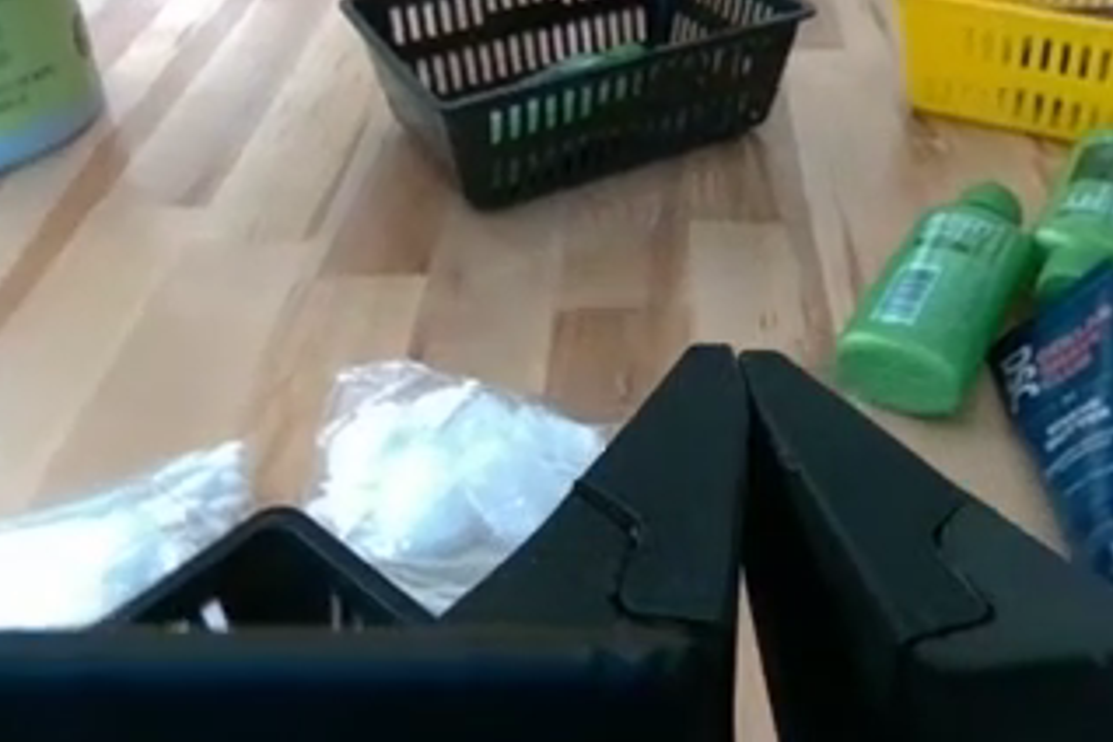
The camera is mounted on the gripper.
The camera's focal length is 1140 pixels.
I need the width of the green bottle at x=918, y=337. Use centimetres. A rough figure will do. Leave out the unit.
4
Of the green bottle at x=918, y=337 and the black basket at x=638, y=5, which one is farther from the camera?
black basket
I need the actual distance from the black basket at x=638, y=5 to the green bottle at x=918, y=337, not the on-screen one. Use centimetres. A rough figure will do. Leave out the unit.
25
